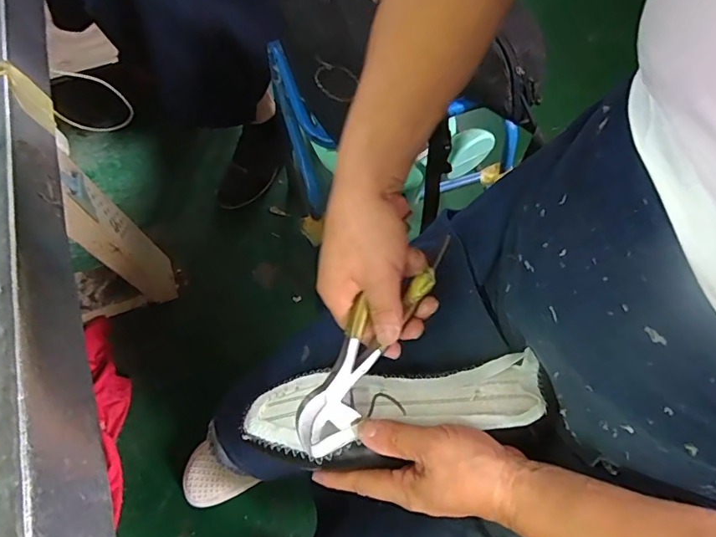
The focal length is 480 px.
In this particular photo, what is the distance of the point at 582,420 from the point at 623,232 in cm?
14.8

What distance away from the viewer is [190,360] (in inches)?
39.70

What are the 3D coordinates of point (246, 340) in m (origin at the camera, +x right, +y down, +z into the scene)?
(-0.238, 0.152, 1.031)

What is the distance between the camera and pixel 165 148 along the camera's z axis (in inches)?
46.66

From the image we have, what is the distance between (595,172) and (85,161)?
1276 millimetres

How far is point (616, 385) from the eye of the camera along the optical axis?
0.29 m

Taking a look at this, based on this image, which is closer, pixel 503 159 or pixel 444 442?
pixel 444 442

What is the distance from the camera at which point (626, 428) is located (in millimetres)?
303

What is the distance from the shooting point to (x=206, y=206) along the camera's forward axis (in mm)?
1150

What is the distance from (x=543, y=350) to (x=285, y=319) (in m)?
0.74

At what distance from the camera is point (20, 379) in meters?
0.28

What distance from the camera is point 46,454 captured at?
0.909 ft

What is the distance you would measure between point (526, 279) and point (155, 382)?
0.85 meters

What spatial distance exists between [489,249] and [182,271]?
826mm

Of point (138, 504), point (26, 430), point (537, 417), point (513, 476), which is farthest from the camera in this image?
point (138, 504)

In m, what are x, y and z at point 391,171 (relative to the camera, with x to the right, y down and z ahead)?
(0.024, -0.069, 0.346)

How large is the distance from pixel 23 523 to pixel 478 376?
31.1 cm

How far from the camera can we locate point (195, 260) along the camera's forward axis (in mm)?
1092

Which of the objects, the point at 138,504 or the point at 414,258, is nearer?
the point at 414,258

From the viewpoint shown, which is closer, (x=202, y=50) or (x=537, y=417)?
(x=537, y=417)

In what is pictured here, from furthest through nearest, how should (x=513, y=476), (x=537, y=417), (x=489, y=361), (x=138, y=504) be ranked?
(x=138, y=504), (x=489, y=361), (x=537, y=417), (x=513, y=476)

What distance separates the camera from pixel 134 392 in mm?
976

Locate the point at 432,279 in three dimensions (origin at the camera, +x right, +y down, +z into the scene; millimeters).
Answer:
(58, 9, 377)
